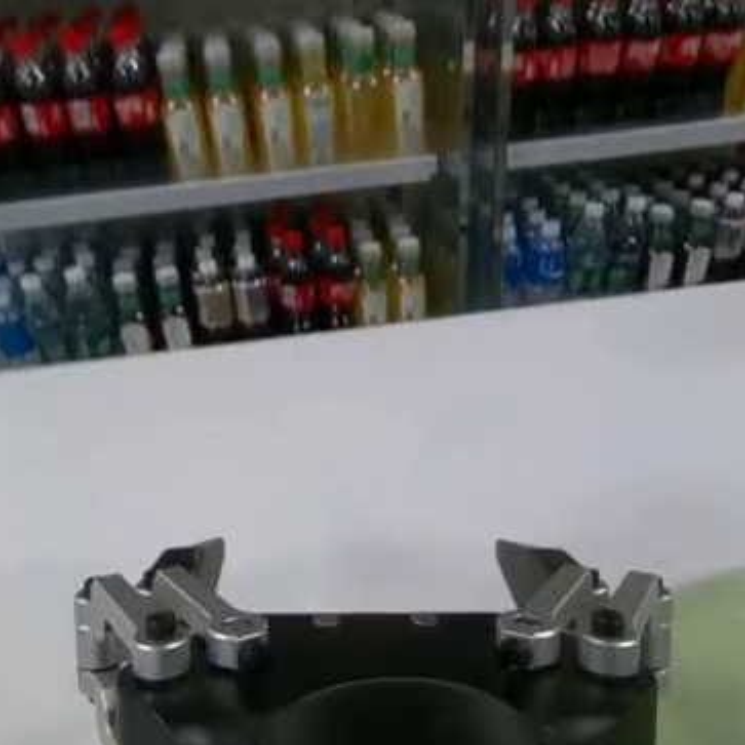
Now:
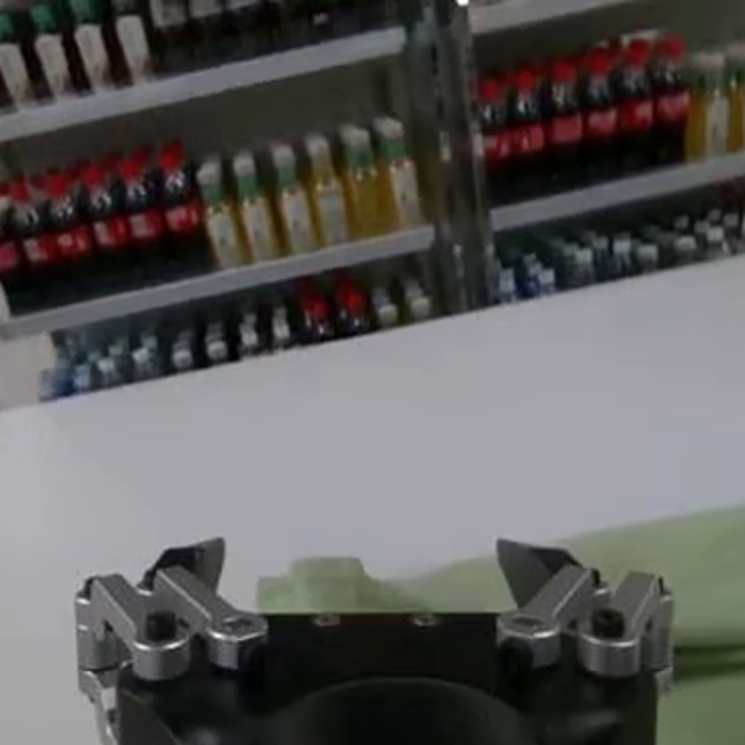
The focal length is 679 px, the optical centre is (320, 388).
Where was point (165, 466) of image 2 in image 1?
[136, 536]
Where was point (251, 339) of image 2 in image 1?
[208, 267]
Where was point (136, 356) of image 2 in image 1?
[68, 275]
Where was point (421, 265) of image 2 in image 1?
[408, 192]
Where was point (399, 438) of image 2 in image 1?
[503, 526]
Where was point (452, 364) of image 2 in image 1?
[547, 391]
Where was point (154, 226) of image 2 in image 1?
[99, 118]
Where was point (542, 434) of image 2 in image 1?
[731, 551]
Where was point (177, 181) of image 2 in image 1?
[131, 63]
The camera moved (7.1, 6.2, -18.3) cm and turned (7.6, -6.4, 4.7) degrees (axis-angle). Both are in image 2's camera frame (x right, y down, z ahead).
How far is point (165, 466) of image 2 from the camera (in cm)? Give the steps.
In image 1: (136, 536)
Lens distortion: small
With the camera's turn undone = (136, 536) rotated by (-7.6, 6.4, -4.7) degrees = (226, 641)
Shift in y = 641 - 466 = 175 px
Pixels from centre = 641 - 388 = 253 px
Depth = (focal length · move down - pixels from centre · move ahead) / shift = (679 · 6.2 - 253 · (-18.3)) / 175 = (4209.8 - (-4629.9)) / 175 = 8839.7 / 175 = 50.5 cm
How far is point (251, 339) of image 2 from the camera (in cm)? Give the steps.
In image 1: (208, 267)
Lens distortion: small
With the camera's turn undone = (208, 267) rotated by (-7.6, 6.4, -4.7) degrees = (280, 365)
Shift in x = 280 - 251 = 29 px
Pixels from centre = 280 - 320 = -40 px
Depth = (focal length · move right - pixels from centre · move ahead) / shift = (679 · 7.1 - (-40) · (-18.3)) / 29 = (4820.9 - 732) / 29 = 4088.9 / 29 = 141.0 cm
